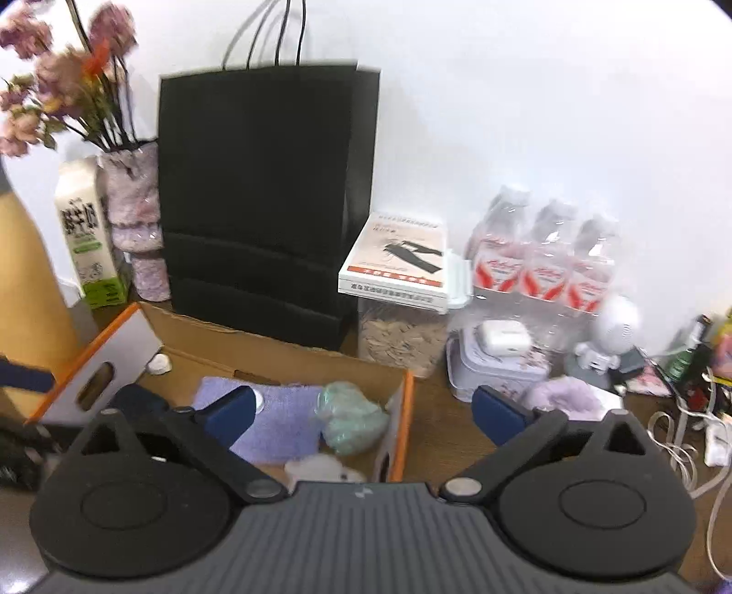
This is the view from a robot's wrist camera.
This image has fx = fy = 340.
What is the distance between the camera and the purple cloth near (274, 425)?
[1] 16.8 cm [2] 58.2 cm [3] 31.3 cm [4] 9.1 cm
3

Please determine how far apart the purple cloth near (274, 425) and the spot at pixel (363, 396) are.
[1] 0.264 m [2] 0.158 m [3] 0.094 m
3

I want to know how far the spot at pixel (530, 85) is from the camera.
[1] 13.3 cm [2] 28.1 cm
2

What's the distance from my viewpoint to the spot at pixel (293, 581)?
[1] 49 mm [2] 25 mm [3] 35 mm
3

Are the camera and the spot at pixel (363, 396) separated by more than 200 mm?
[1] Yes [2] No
1

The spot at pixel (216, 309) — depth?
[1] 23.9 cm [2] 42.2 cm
2

